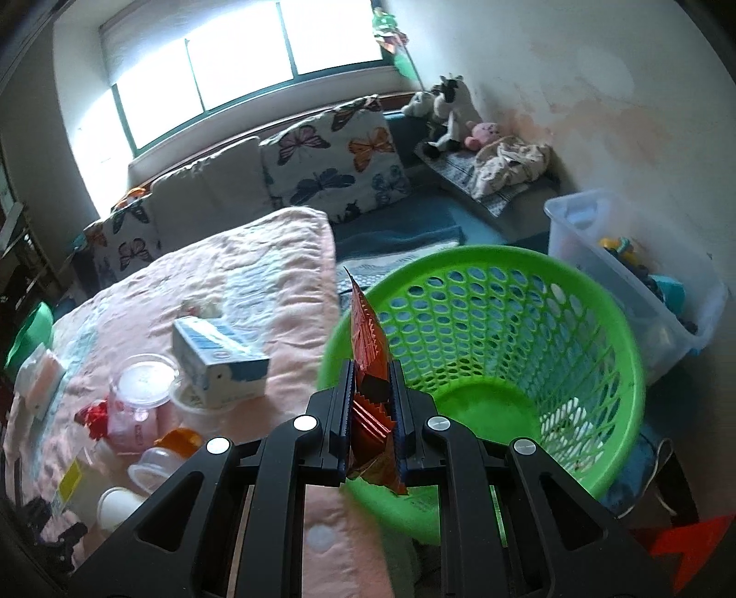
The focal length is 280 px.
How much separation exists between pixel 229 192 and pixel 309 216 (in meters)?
0.759

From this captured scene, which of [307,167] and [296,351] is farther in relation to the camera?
[307,167]

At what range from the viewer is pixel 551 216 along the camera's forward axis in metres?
0.472

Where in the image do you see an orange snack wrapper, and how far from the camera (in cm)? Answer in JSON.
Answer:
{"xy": [368, 340], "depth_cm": 11.8}

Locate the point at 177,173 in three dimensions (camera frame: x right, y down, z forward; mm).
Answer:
(-874, -560, 978)

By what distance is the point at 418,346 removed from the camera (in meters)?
0.343

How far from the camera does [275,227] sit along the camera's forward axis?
502 mm

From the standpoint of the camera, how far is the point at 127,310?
41.8 cm

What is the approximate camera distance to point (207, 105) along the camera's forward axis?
1448 mm

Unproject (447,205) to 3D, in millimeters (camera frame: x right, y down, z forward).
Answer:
(314, -370, 1082)

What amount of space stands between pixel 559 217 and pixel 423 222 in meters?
0.590

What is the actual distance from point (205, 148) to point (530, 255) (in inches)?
80.80

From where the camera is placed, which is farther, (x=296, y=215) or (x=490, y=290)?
(x=296, y=215)

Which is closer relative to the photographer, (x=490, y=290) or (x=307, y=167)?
(x=490, y=290)

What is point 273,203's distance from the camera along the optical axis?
110.0cm

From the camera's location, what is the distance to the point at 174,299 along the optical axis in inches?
15.83

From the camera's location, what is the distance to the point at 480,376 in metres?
0.410

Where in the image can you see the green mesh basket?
(574, 322)

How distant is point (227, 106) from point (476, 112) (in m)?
1.656
